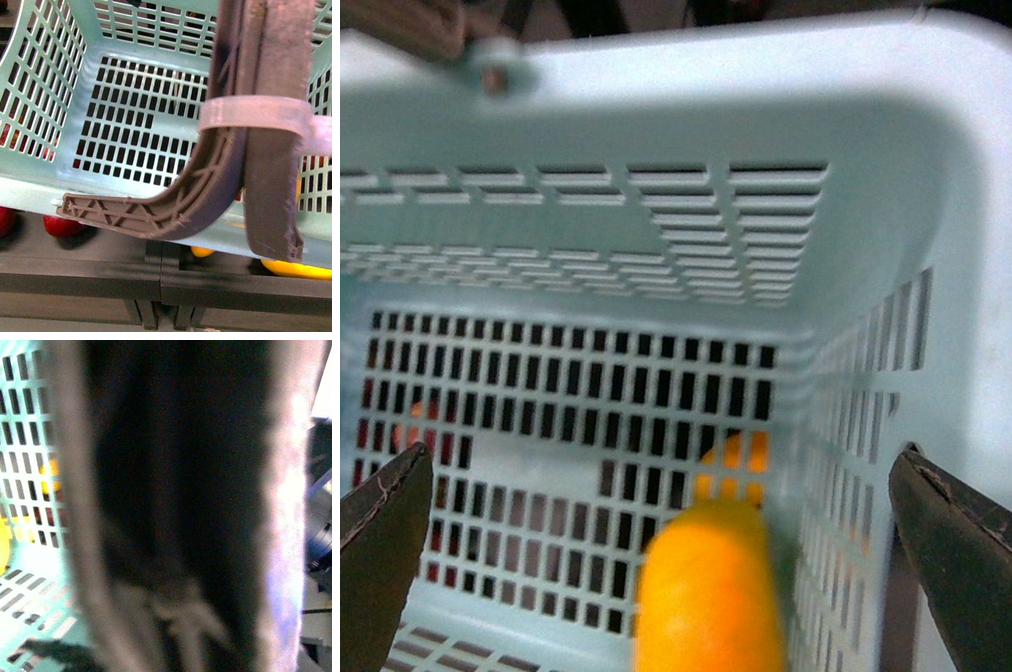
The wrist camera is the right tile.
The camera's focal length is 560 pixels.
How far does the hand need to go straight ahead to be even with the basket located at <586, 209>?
Estimated 11.8 centimetres.

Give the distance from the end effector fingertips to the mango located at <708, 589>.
Estimated at 16.2 centimetres.

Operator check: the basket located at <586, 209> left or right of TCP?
I'd say left.

